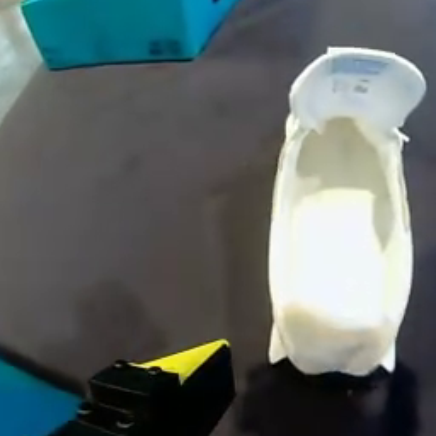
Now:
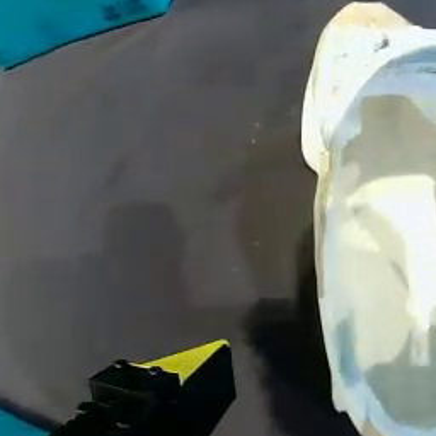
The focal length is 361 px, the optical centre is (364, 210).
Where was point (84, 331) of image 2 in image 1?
[73, 281]
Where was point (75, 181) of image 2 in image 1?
[98, 167]
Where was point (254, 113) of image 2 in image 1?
[250, 141]
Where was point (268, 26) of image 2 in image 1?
[271, 83]
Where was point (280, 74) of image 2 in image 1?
[274, 118]
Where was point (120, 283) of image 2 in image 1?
[117, 247]
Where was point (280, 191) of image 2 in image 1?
[259, 197]
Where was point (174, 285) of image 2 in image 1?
[162, 253]
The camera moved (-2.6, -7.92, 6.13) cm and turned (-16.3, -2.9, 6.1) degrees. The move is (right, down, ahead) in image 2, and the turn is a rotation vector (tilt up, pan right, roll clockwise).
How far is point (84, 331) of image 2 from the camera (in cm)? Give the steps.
Same point in image 1: (73, 281)
Lens distortion: too large to triangulate
Estimated depth ≈ 21.4 cm
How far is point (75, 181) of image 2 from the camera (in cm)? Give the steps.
Same point in image 1: (98, 167)
Lens distortion: too large to triangulate
Estimated depth ≈ 24.2 cm
